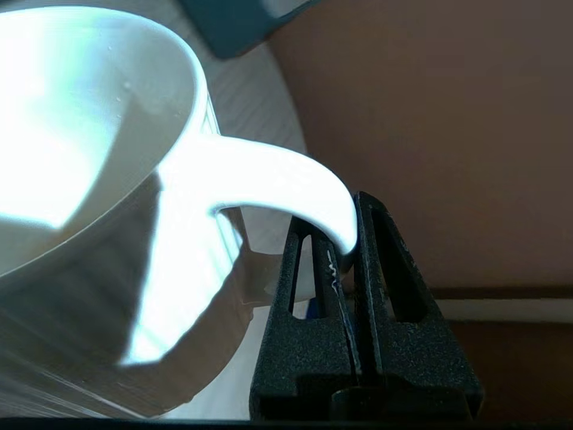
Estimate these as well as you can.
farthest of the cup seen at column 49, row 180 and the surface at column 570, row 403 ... the surface at column 570, row 403
